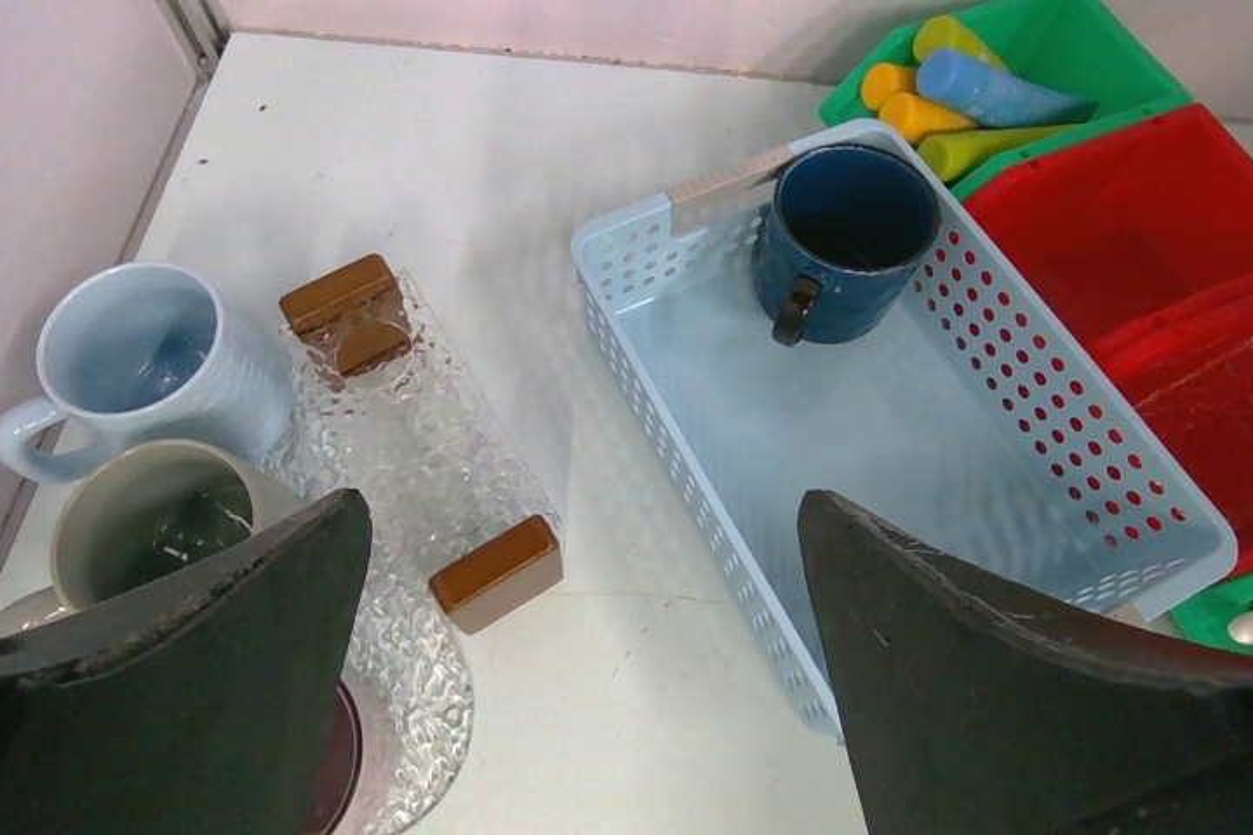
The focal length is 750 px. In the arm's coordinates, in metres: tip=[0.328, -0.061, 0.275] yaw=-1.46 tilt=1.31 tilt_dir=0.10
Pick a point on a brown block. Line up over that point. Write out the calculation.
Brown block: at (510, 569)
Going straight down, the gripper lands at: (584, 674)
Error right in the picture ~ -0.032 m
Error up in the picture ~ 0.036 m
Picture right, in the arm's axes = (cos(yaw), sin(yaw)) = (cos(-1.46), sin(-1.46)) = (0.111, -0.994)
Picture up, in the arm's axes = (-sin(yaw), cos(yaw)) = (0.994, 0.111)
Move = error right * picture right + error up * picture up = -0.032 * (0.111, -0.994) + 0.036 * (0.994, 0.111) = (0.032, 0.036) m
New position = tip + move = (0.328, -0.061) + (0.032, 0.036) = (0.360, -0.025) m
Length of the move = sqrt(0.032**2 + 0.036**2) = 0.048 m
Already lined up (within 0.02 m)? 0.048 >= 0.02, so no
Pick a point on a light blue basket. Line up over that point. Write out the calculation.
Light blue basket: at (956, 418)
Going straight down, the gripper lands at: (584, 674)
Error right in the picture ~ 0.223 m
Error up in the picture ~ 0.142 m
Picture right, in the arm's axes = (cos(yaw), sin(yaw)) = (cos(-1.46), sin(-1.46)) = (0.111, -0.994)
Picture up, in the arm's axes = (-sin(yaw), cos(yaw)) = (0.994, 0.111)
Move = error right * picture right + error up * picture up = 0.223 * (0.111, -0.994) + 0.142 * (0.994, 0.111) = (0.166, -0.206) m
New position = tip + move = (0.328, -0.061) + (0.166, -0.206) = (0.494, -0.267) m
Length of the move = sqrt(0.166**2 + (-0.206)**2) = 0.265 m
Already lined up (within 0.02 m)? 0.265 >= 0.02, so no
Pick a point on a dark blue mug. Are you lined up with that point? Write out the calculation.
Dark blue mug: at (848, 235)
Going straight down, the gripper lands at: (584, 674)
Error right in the picture ~ 0.167 m
Error up in the picture ~ 0.257 m
Picture right, in the arm's axes = (cos(yaw), sin(yaw)) = (cos(-1.46), sin(-1.46)) = (0.111, -0.994)
Picture up, in the arm's axes = (-sin(yaw), cos(yaw)) = (0.994, 0.111)
Move = error right * picture right + error up * picture up = 0.167 * (0.111, -0.994) + 0.257 * (0.994, 0.111) = (0.274, -0.137) m
New position = tip + move = (0.328, -0.061) + (0.274, -0.137) = (0.602, -0.198) m
Length of the move = sqrt(0.274**2 + (-0.137)**2) = 0.306 m
Lined up (within 0.02 m)? 0.306 >= 0.02, so no
